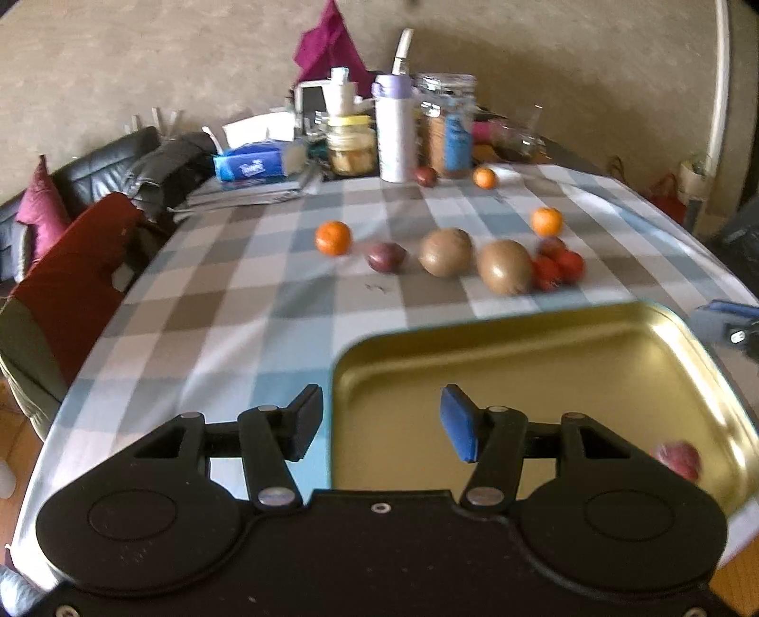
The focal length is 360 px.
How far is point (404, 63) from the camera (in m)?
0.744
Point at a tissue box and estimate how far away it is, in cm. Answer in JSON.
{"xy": [264, 159], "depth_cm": 59.0}
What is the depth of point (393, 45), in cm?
128.5
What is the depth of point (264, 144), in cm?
60.0
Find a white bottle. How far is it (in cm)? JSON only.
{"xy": [393, 101], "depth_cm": 50.1}
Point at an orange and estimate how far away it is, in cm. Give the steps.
Location: (333, 238)
Edges: (314, 238), (351, 238)
Apparent size = 351 - 314 = 37 px
Physical size ≈ 4.2 cm
Depth = focal length × physical size / apparent size = 360 × 4.2 / 37 = 40.9 cm
